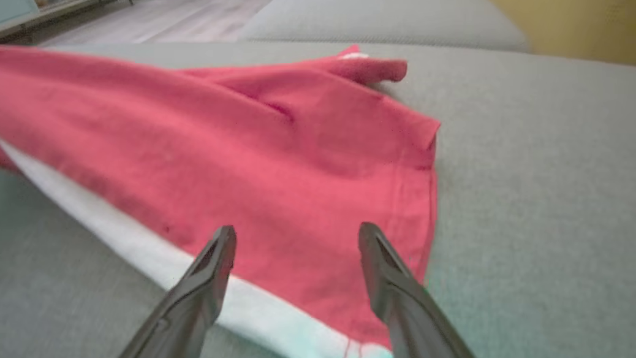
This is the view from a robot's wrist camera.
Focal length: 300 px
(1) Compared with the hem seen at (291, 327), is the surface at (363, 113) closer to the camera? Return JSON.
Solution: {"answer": false}
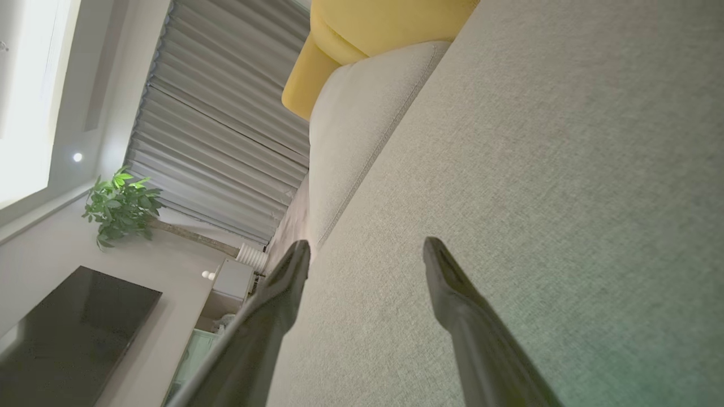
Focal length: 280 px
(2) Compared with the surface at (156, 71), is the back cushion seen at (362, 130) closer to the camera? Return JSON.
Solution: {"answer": true}
